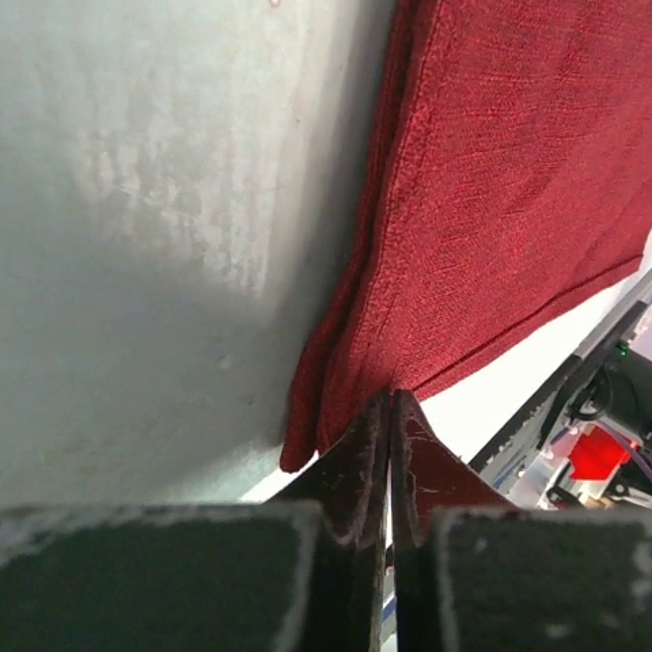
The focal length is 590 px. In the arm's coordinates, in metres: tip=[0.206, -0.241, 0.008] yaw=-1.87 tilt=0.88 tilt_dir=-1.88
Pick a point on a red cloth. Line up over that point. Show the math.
Red cloth: at (550, 95)
Spot straight below the gripper: (381, 393)
Error right in the picture: about 0.060 m
Error up in the picture: about 0.055 m
Picture right, in the arm's axes = (cos(yaw), sin(yaw)) = (cos(-1.87), sin(-1.87)) = (-0.295, -0.956)
Picture up, in the arm's axes = (-sin(yaw), cos(yaw)) = (0.956, -0.295)
Move = error right * picture right + error up * picture up = 0.060 * (-0.295, -0.956) + 0.055 * (0.956, -0.295) = (0.035, -0.074) m
Target = tip + move = (0.206, -0.241) + (0.035, -0.074) = (0.241, -0.315) m
Distance to move = sqrt(0.035^2 + (-0.074)^2) = 0.082 m
Lined up to begin with (within 0.02 m)? 0.082 >= 0.02, so no
